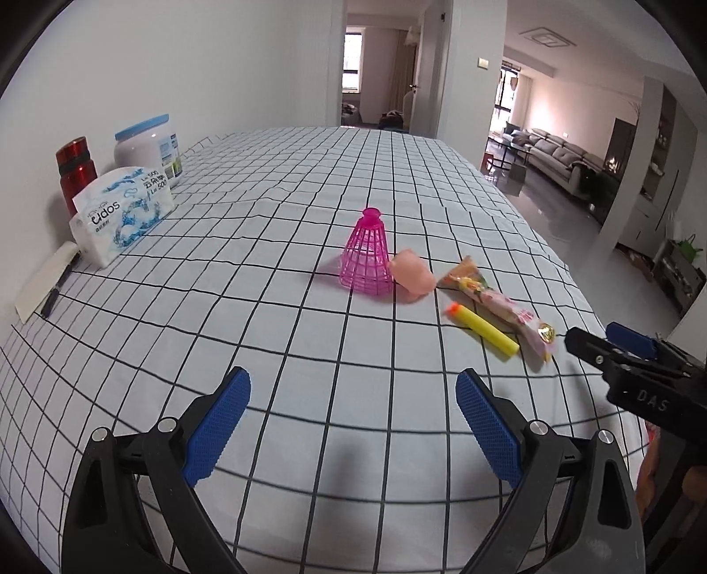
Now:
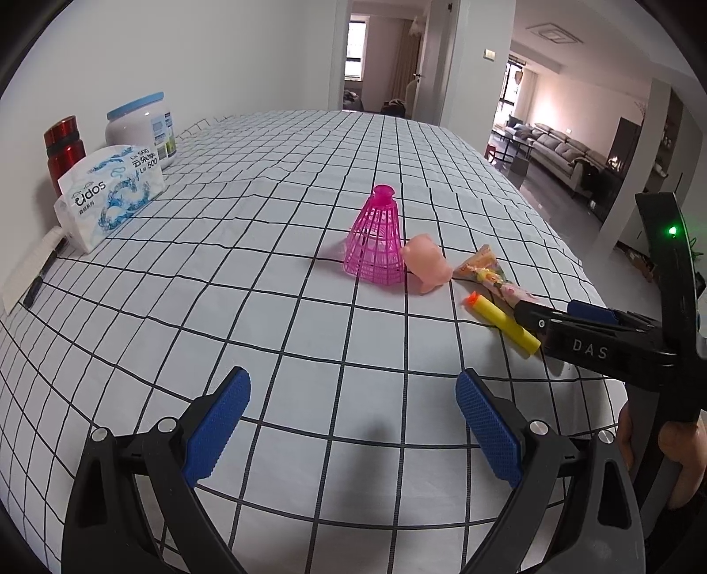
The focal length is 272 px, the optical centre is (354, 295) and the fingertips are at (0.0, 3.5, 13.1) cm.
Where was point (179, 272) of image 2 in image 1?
[193, 286]
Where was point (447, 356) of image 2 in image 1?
[430, 356]
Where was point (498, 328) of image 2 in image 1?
[478, 331]
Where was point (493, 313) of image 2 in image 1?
[472, 318]
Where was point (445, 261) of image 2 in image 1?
[429, 272]
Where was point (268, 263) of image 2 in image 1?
[273, 278]
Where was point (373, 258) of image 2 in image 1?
[364, 271]
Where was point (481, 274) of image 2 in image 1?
[463, 283]
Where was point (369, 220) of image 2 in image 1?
[360, 239]
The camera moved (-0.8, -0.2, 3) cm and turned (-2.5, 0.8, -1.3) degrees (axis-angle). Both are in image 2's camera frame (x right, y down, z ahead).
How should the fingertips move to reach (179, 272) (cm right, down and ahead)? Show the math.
Match in image 1: (193, 286)
Lens distortion: too large to triangulate
Estimated depth: about 20.3 cm
Right of the camera: about -15.4 cm
Down from the camera: about -2.0 cm
From the fingertips = (right, down, depth) - fingertips = (-15.4, -2.0, 20.3) - (0.0, 3.5, 13.1) = (-15.4, -5.5, 7.2) cm
Is that point where the fingertips would close? no
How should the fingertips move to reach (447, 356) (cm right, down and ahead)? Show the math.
Match in image 1: (430, 356)
Lens distortion: too large to triangulate
Estimated depth: about 17.1 cm
Right of the camera: about 6.2 cm
Down from the camera: about 4.1 cm
From the fingertips = (right, down, depth) - fingertips = (6.2, 4.1, 17.1) - (0.0, 3.5, 13.1) = (6.2, 0.6, 4.0) cm
Is that point where the fingertips would close? no
